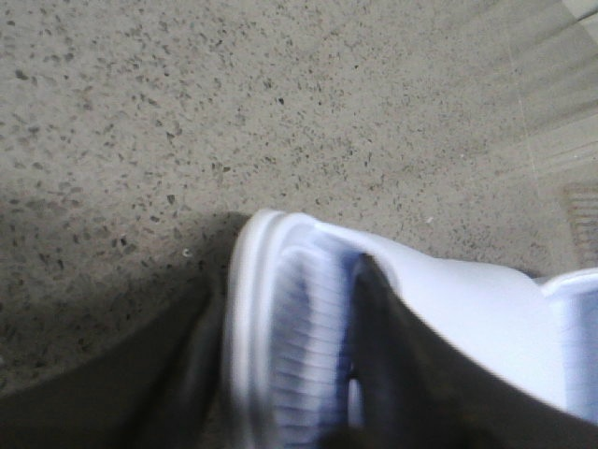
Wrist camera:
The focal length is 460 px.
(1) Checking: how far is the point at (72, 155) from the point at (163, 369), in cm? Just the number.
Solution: 8.2
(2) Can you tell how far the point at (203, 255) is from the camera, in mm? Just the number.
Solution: 152
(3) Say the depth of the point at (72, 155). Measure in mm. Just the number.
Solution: 133
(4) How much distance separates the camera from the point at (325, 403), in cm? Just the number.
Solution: 14.0
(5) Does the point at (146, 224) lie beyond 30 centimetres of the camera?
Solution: no
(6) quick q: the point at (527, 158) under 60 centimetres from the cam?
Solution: yes
